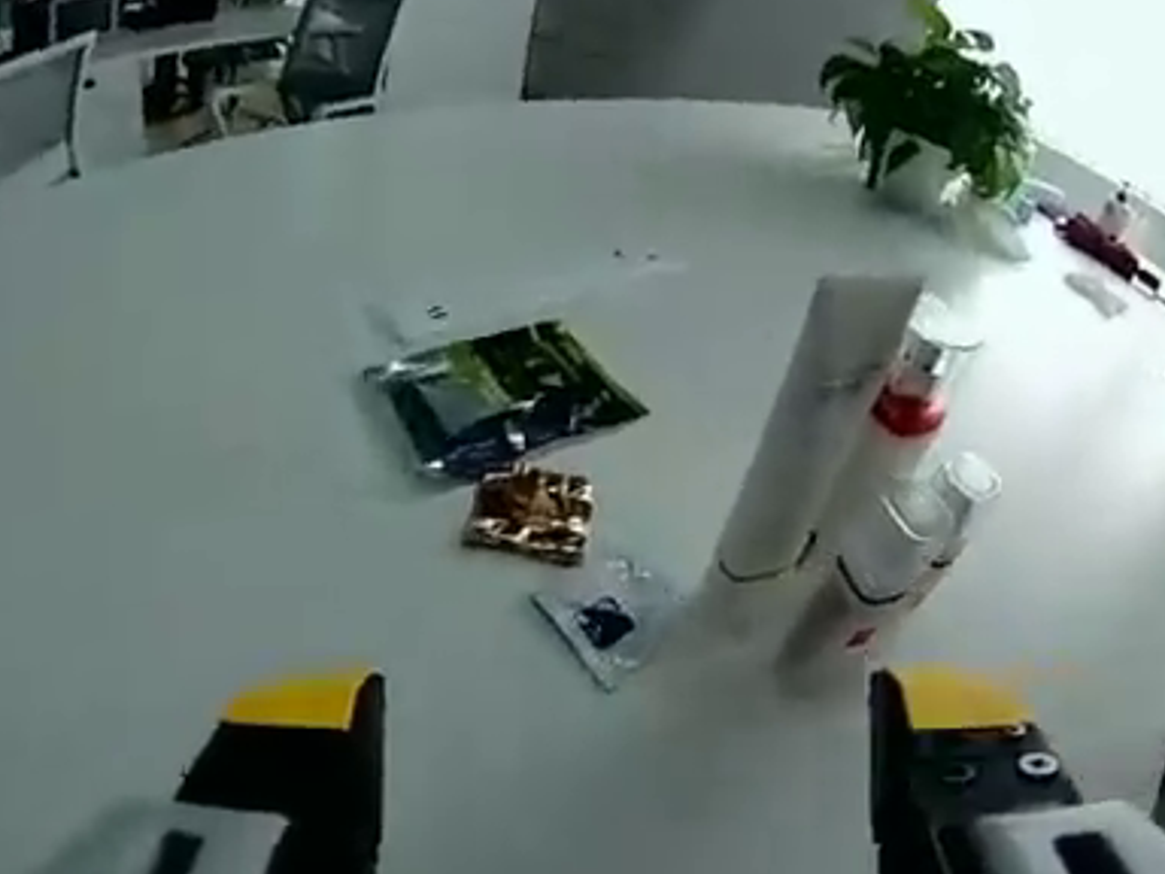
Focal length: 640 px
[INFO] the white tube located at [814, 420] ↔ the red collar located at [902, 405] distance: 0.050 m.
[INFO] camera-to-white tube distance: 0.232 m.
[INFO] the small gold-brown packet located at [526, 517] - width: 0.064 m.
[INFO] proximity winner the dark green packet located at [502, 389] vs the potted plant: The dark green packet.
